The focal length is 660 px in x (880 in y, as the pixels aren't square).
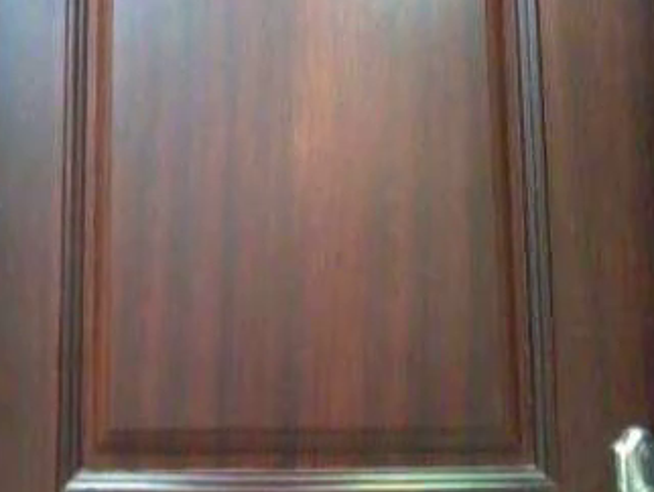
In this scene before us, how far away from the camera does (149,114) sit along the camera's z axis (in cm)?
61.6

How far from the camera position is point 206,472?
572 millimetres

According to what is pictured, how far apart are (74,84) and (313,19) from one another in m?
0.235

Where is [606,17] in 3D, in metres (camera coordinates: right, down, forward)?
(0.252, -0.157, 0.665)

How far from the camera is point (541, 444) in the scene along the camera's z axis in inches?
23.99

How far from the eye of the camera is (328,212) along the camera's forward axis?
2.035 ft

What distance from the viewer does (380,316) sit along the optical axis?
61.2 cm

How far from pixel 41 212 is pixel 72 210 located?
0.029 metres

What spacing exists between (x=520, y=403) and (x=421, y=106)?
0.723 ft

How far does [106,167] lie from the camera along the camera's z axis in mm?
604

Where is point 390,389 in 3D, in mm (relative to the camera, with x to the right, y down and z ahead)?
(54, 97, 604)

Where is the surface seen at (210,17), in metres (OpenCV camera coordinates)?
(-0.115, -0.165, 0.634)

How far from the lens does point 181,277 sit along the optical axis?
1.964 ft

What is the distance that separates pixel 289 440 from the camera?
1.926 feet

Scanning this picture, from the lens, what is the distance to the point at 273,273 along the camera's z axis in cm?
60.7

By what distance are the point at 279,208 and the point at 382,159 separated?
10.2 cm

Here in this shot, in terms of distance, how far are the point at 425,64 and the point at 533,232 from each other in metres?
0.152

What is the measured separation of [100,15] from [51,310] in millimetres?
220
